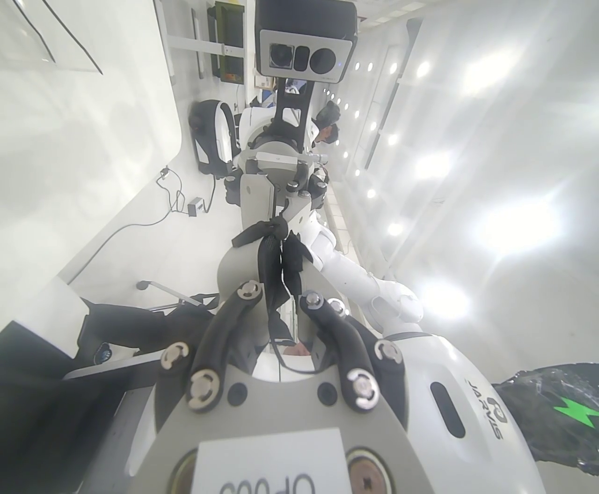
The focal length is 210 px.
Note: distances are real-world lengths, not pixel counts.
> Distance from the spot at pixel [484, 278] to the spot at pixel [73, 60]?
approx 441.7 cm
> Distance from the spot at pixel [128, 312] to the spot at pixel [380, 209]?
approx 528.7 cm
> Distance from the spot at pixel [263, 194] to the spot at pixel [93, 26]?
approx 33.0 cm
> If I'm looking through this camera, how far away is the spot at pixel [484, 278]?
Roughly 317.5 cm.
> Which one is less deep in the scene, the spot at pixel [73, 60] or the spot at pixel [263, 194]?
It looks like the spot at pixel [263, 194] is nearer.
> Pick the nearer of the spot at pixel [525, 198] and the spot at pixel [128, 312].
The spot at pixel [128, 312] is in front.
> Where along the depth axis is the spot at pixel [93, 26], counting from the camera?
24.6 cm.
